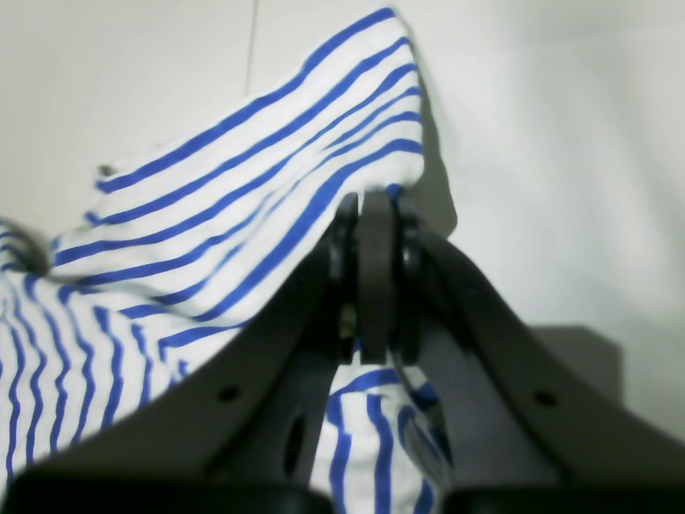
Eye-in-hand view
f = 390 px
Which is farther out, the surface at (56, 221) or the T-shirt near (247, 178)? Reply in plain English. The surface at (56, 221) is farther.
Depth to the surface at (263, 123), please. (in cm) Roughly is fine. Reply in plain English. I'd estimate 19 cm.
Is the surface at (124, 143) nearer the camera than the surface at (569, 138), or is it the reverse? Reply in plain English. The nearer one is the surface at (569, 138).
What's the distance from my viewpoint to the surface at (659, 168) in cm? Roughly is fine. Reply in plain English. The surface at (659, 168) sits about 14 cm away.
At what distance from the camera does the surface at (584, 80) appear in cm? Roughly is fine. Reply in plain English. Maybe 14 cm.
